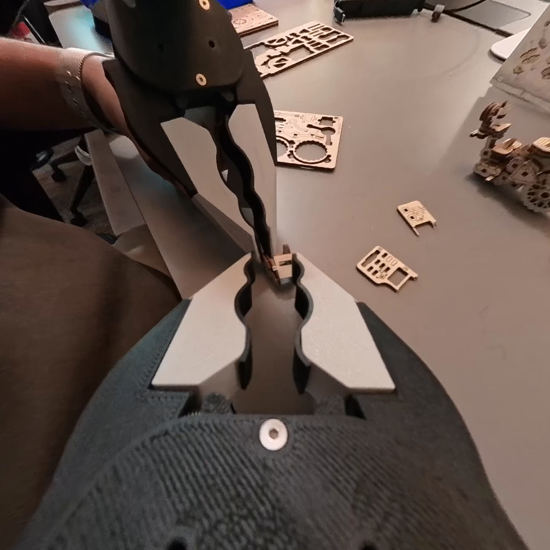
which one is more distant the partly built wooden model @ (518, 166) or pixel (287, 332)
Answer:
the partly built wooden model @ (518, 166)
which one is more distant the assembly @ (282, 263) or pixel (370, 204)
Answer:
pixel (370, 204)
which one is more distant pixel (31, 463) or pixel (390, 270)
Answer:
pixel (390, 270)
